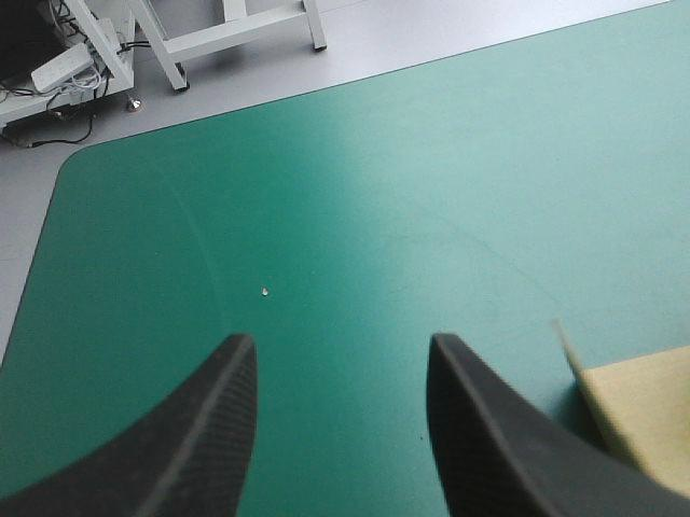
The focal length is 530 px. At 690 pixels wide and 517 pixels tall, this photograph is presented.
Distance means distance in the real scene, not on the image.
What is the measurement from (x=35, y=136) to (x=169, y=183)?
1.95m

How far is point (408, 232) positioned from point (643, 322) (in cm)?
17.9

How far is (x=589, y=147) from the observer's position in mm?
462

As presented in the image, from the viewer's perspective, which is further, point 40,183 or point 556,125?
point 40,183

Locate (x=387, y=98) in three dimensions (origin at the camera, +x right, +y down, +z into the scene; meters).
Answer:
(0.050, -0.140, 0.559)

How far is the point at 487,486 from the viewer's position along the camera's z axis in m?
0.08

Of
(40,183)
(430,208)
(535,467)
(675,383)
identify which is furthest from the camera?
(40,183)

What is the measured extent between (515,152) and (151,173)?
0.36 meters

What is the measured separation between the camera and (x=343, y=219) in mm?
469

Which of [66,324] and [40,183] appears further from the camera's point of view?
[40,183]

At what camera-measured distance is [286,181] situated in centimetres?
51.4

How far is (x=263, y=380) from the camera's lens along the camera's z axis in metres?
0.39

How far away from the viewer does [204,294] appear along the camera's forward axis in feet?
1.47

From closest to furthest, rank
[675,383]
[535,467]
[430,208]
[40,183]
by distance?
[535,467] → [675,383] → [430,208] → [40,183]

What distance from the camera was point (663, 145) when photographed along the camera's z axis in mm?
446

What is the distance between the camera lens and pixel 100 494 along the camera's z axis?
0.06 m

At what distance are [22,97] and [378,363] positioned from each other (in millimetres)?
2236

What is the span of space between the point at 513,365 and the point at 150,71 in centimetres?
224.7

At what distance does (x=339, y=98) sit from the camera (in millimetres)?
576

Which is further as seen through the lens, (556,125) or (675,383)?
(556,125)

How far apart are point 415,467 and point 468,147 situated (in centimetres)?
28.6

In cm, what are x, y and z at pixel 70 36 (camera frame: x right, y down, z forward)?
(-114.9, -83.8, 229.7)

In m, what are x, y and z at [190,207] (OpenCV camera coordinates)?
(-0.146, -0.024, 0.519)
